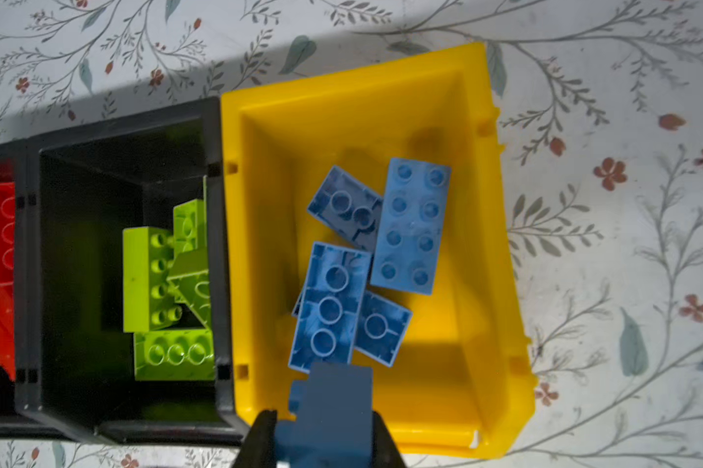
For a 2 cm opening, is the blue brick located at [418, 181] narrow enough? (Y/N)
N
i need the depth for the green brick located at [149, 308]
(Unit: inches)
8.4 in
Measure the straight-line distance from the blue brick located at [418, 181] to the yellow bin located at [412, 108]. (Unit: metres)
0.034 m
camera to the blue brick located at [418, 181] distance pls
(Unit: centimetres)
17.1 cm
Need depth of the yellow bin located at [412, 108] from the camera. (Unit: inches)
6.5 in
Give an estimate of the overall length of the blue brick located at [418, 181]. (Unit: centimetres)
6.3 cm
